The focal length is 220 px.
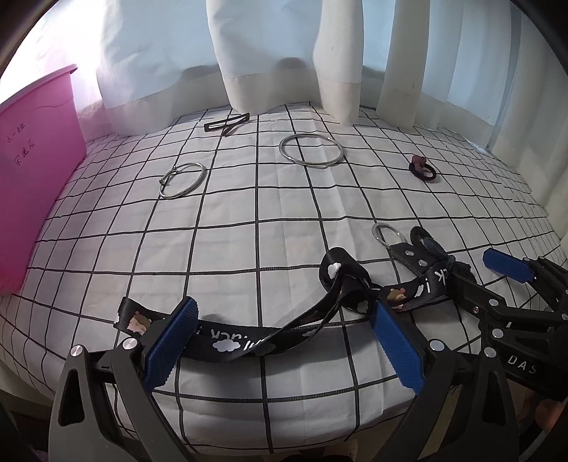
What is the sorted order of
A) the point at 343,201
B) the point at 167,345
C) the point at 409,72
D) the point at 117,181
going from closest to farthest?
the point at 167,345 < the point at 343,201 < the point at 117,181 < the point at 409,72

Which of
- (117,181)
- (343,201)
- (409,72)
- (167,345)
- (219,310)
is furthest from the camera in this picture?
(409,72)

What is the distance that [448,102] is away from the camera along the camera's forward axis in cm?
31.3

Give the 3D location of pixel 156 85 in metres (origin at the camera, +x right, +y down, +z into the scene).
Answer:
(-0.199, -0.237, 0.233)

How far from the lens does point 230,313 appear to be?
119mm

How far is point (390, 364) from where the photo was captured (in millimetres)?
99

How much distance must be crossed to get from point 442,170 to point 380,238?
0.628ft

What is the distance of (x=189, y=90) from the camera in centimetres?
29.6

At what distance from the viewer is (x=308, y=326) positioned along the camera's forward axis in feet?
0.37

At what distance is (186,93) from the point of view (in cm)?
29.7

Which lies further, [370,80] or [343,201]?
[370,80]

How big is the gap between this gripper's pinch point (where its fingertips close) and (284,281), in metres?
0.008

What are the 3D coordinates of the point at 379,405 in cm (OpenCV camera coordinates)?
(5.2, 9.2, 8.5)

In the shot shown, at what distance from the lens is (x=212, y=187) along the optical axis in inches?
7.38

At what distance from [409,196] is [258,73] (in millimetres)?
271

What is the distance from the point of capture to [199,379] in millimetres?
93

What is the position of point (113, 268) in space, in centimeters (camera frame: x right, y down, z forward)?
(-13.4, 2.4, 13.1)

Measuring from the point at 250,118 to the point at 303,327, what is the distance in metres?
0.30

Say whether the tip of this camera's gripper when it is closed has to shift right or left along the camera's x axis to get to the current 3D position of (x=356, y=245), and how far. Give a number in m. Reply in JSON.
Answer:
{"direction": "right", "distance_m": 0.052}

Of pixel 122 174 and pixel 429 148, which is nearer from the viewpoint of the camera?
pixel 122 174

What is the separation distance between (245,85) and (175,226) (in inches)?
9.43

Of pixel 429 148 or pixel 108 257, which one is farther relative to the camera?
pixel 429 148

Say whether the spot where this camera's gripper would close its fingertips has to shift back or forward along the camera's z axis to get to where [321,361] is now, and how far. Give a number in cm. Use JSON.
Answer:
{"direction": "back", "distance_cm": 2.8}

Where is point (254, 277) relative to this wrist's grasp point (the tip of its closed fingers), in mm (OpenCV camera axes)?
(-19, -10, 4)

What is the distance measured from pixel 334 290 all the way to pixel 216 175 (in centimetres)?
15.9

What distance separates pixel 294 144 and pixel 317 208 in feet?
0.36

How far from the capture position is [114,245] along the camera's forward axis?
145 millimetres
